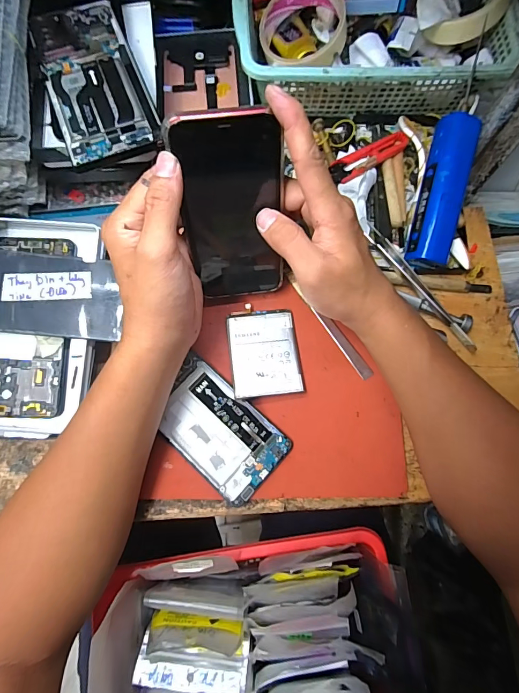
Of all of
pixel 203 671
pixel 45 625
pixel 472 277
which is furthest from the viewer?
pixel 472 277

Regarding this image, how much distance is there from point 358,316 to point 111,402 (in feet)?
0.620

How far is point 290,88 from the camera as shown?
373mm

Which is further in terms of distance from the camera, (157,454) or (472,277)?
(472,277)

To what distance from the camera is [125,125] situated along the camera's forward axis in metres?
0.303

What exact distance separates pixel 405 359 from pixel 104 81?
329 millimetres

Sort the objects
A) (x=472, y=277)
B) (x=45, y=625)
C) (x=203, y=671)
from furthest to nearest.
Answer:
(x=472, y=277), (x=203, y=671), (x=45, y=625)

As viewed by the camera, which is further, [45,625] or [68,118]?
[68,118]

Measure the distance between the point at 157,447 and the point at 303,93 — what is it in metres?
0.363

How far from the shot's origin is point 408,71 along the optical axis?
0.347 meters

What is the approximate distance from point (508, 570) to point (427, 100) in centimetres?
42.6

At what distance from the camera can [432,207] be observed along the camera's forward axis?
340 mm

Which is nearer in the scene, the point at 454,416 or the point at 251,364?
the point at 454,416

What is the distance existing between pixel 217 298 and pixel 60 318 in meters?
0.134

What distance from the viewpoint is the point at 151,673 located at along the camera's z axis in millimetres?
296

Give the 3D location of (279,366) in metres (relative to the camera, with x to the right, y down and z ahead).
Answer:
(0.017, 0.018, 0.335)

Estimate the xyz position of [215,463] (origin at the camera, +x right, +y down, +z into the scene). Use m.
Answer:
(-0.037, 0.098, 0.317)

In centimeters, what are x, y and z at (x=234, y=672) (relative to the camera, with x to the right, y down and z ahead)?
(-2.0, 26.1, 30.1)

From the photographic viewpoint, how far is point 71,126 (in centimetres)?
30.1

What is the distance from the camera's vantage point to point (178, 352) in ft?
0.934

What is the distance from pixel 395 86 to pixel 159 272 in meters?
0.311

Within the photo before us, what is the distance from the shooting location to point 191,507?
31.5cm

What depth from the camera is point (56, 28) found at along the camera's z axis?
325 mm
